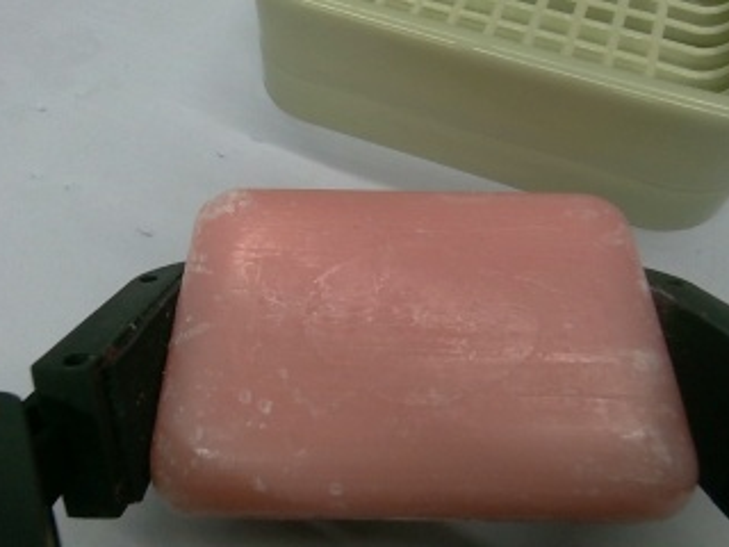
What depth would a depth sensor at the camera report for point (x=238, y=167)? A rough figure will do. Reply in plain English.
It's roughly 0.12 metres from the lens.
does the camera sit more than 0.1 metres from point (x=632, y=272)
no
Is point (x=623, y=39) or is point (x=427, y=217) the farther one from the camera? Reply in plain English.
That would be point (x=623, y=39).
